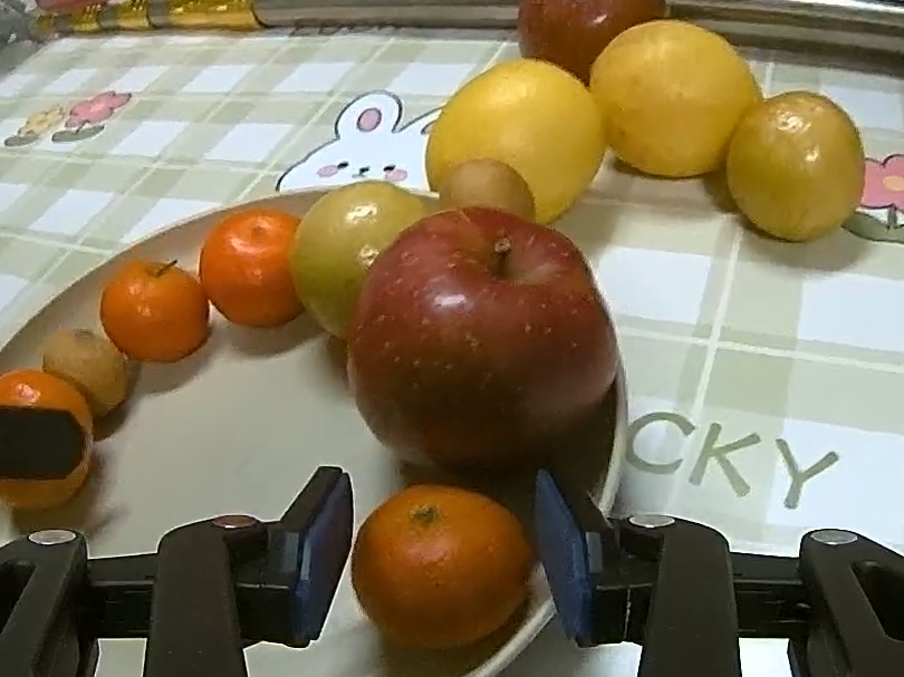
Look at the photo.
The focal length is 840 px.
Given the dark red apple at [588, 17] and the large red apple at [482, 339], return the one closer to the camera. -> It's the large red apple.
Determine the physical width of the large red apple at [482, 339]. Report lengths in mm. -> Somewhere near 59 mm.
Estimate how far from the lens the smaller yellow fruit at [795, 166] is. Report lengths in mm. -> It's 239 mm away.
